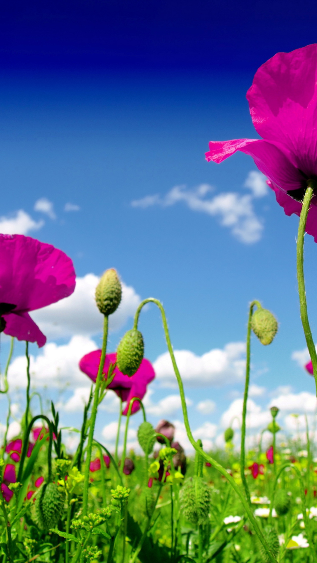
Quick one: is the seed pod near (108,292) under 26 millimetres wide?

Yes.

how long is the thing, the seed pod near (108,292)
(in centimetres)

About 2.5 centimetres.

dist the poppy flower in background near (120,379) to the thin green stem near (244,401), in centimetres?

About 19.2 centimetres.

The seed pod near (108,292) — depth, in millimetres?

About 377 millimetres.

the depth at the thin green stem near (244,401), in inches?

About 15.6 inches.

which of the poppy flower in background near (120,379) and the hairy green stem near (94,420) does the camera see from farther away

The poppy flower in background.

